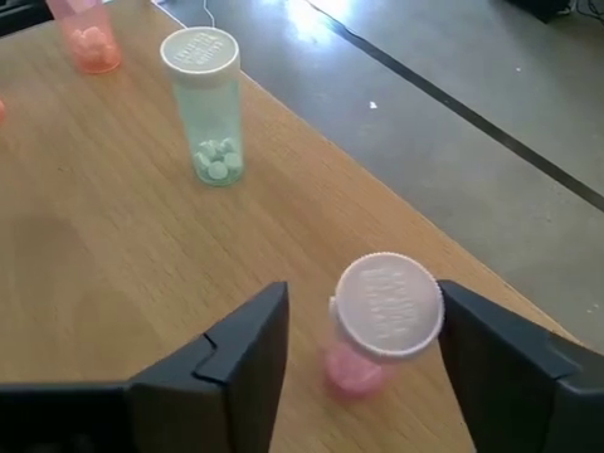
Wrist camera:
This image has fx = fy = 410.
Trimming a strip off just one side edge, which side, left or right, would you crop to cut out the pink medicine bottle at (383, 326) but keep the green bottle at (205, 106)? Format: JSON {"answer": "right"}
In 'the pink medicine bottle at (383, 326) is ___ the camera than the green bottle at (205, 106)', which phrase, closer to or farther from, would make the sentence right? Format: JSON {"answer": "closer to"}
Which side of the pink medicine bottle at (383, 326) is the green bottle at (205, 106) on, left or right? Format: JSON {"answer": "left"}
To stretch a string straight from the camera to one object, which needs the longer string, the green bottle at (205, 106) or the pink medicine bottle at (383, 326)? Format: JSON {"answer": "the green bottle"}
